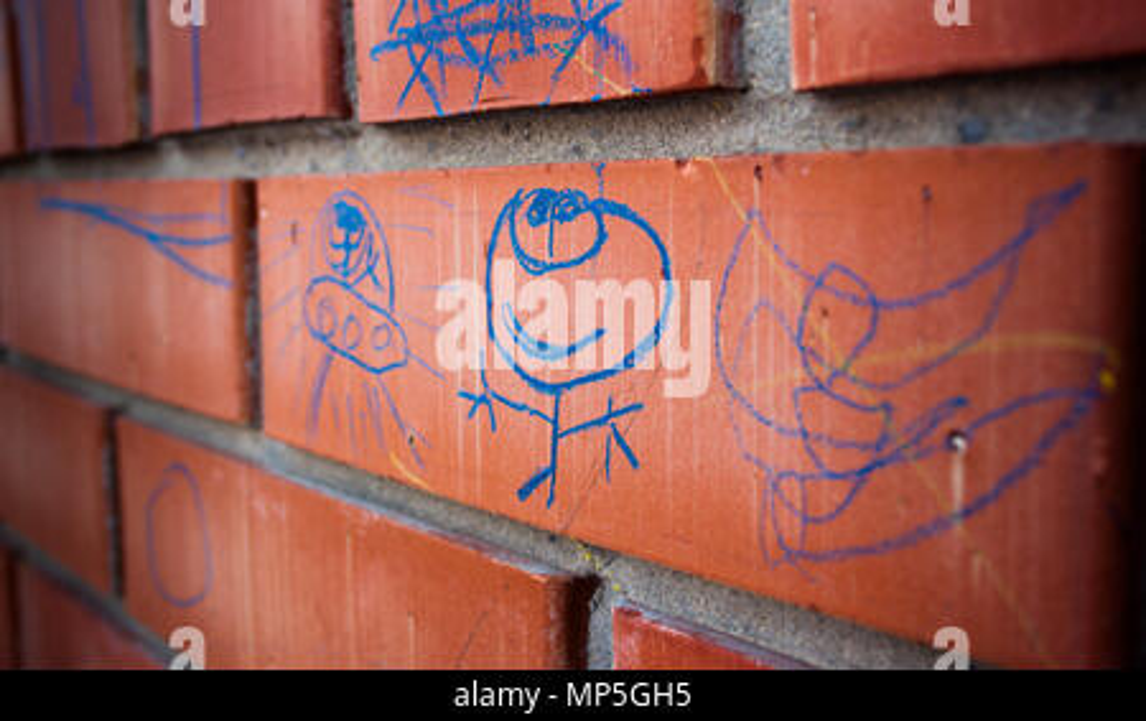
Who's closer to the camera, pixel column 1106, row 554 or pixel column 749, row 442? pixel column 1106, row 554
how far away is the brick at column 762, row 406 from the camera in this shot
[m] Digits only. 0.246
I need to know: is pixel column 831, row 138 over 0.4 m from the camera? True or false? false
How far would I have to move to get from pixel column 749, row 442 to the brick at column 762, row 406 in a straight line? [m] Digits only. 0.008
